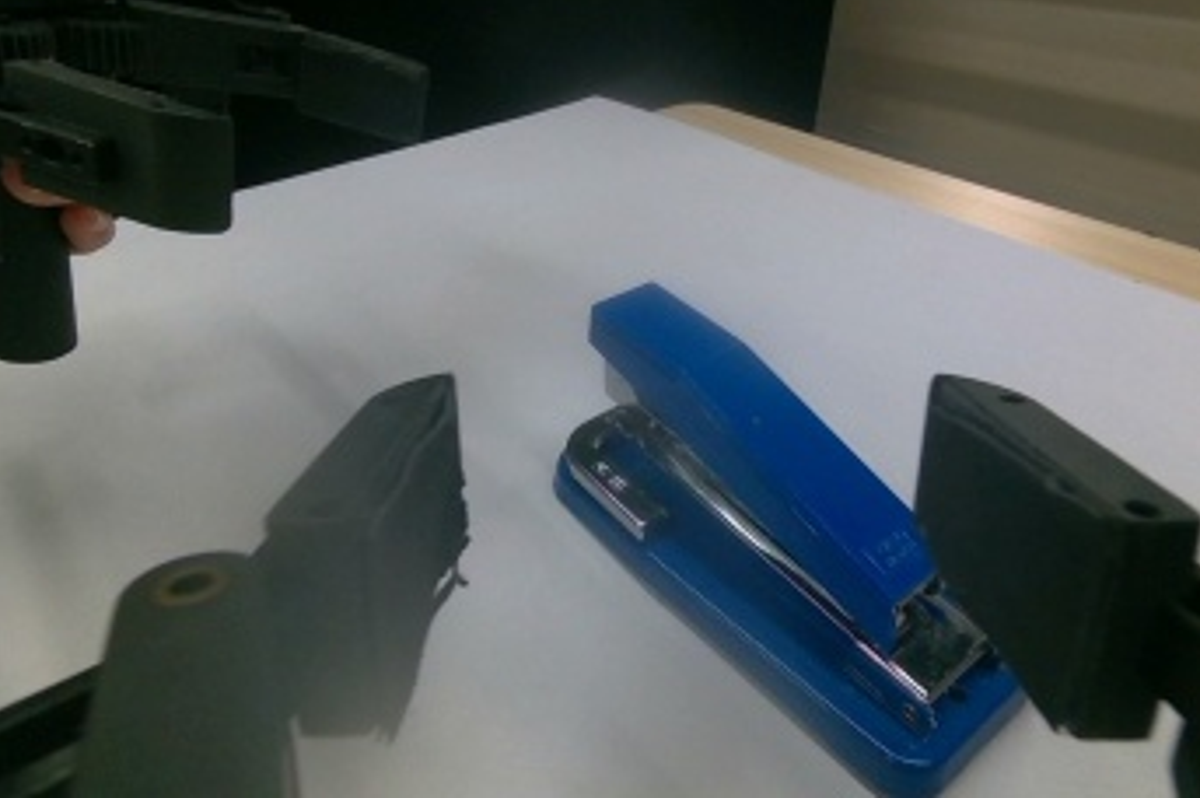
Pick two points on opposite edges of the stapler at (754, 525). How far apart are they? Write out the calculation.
True size: about 12.0 cm
Opposite edges: (630, 401), (976, 747)
Size in the image = sqrt((976 - 630)^2 + (747 - 401)^2) = 489 px
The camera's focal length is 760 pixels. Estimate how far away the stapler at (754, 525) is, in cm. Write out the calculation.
Distance = focal length * true size / size in the image = 760 * 12.0 / 489 = 18.7 cm
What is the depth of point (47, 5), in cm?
18.2
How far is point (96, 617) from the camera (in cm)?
20.4
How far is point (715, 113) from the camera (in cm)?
58.8
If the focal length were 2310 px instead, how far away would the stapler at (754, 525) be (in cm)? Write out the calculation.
Distance = focal length * true size / size in the image = 2310 * 12.0 / 489 = 56.7 cm
